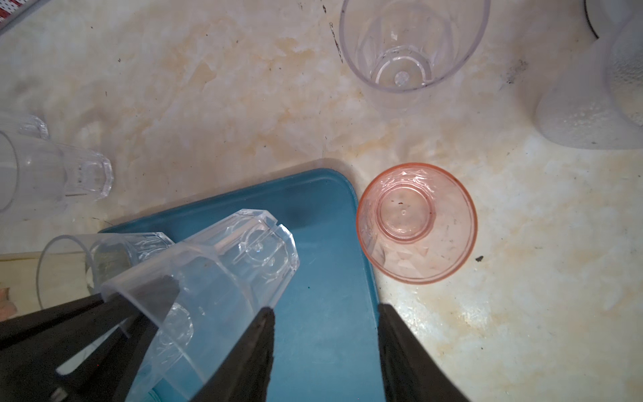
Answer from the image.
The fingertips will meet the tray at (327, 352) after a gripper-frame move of 3 millimeters right, 156 millimeters down and 83 millimeters forward.
